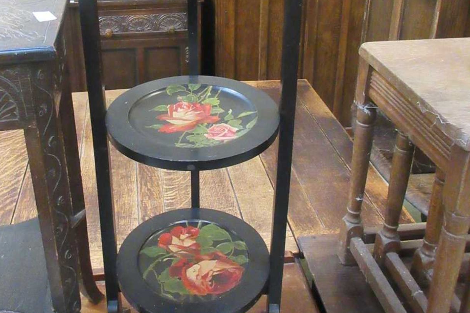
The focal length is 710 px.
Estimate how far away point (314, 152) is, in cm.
180.8
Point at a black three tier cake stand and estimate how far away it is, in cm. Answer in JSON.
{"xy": [191, 104], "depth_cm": 115.3}
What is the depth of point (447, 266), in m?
1.02
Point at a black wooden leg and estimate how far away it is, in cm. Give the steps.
Location: (77, 196)
Endpoints: (64, 79), (93, 303)
Size in pixels = sqrt((93 - 64)^2 + (303 - 79)^2) = 226 px
True size: about 38.2 cm
Depth = focal length * true size / size in pixels = 710 * 38.2 / 226 = 120.0 cm
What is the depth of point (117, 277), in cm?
115.1
